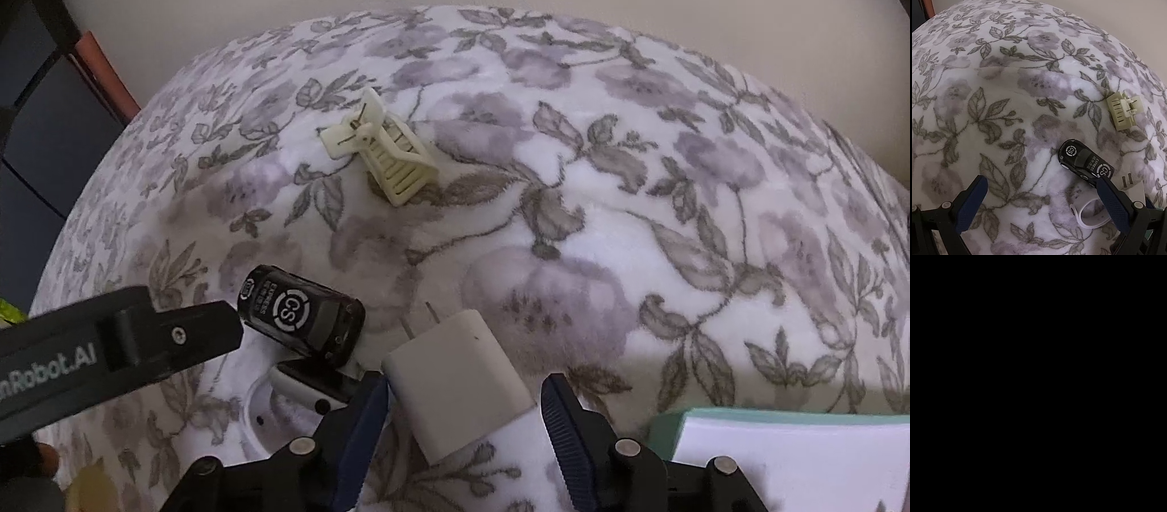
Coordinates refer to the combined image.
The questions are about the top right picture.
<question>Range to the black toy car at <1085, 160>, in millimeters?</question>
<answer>Approximately 133 millimeters.</answer>
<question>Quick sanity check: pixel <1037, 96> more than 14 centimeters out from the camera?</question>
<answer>Yes.</answer>
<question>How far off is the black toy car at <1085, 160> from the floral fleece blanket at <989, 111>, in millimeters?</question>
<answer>Estimated: 127 millimeters.</answer>
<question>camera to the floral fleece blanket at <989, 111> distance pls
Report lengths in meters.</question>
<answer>About 0.160 meters from the camera.</answer>
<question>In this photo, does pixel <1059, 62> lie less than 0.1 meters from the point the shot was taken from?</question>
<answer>No.</answer>
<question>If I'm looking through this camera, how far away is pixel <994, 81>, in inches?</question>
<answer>Approximately 6.7 inches.</answer>
